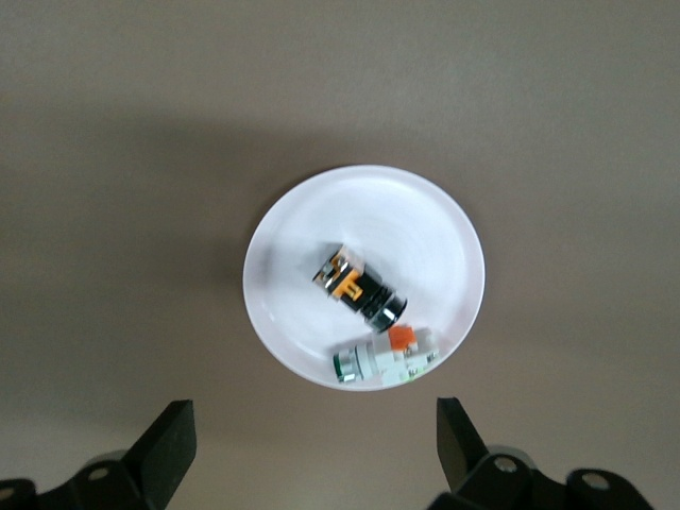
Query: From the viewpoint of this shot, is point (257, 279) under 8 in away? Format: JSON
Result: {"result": false}
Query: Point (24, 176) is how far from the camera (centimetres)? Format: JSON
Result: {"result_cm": 30.3}
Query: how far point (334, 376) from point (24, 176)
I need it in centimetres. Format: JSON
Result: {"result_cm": 28.2}
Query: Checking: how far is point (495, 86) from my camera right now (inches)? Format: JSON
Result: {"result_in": 11.3}
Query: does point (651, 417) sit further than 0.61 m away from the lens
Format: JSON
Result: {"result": false}
